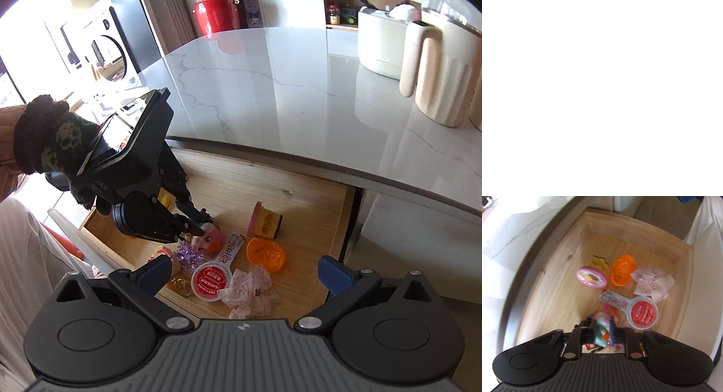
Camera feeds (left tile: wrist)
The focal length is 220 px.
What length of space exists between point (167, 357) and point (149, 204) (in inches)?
7.86

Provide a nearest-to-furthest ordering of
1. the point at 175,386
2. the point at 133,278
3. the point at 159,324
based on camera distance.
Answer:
the point at 175,386 → the point at 159,324 → the point at 133,278

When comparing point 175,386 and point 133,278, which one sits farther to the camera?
point 133,278

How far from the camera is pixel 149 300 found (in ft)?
0.22

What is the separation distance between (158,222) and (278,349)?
0.22 meters

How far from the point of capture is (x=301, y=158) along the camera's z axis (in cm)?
20.7

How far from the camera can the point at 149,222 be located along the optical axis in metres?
0.23

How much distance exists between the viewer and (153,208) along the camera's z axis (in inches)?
9.17

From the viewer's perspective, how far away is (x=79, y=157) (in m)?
0.19

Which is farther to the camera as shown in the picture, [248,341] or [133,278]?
[133,278]

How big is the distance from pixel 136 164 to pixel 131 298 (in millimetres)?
120

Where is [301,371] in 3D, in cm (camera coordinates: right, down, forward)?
(1.6, 3.9, 3.8)

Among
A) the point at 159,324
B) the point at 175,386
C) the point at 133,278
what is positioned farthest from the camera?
the point at 133,278

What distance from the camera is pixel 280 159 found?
0.725 feet

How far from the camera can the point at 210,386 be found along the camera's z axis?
0.116 feet

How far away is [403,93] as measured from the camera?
0.15 metres

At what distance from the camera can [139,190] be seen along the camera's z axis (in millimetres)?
215

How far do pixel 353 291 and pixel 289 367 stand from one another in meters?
0.04

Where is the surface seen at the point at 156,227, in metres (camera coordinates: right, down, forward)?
(-0.083, 0.032, 0.238)

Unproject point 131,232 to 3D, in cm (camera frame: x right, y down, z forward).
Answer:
(-9.8, 3.3, 20.5)

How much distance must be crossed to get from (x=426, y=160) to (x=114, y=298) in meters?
0.26

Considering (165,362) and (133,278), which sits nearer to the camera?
(165,362)
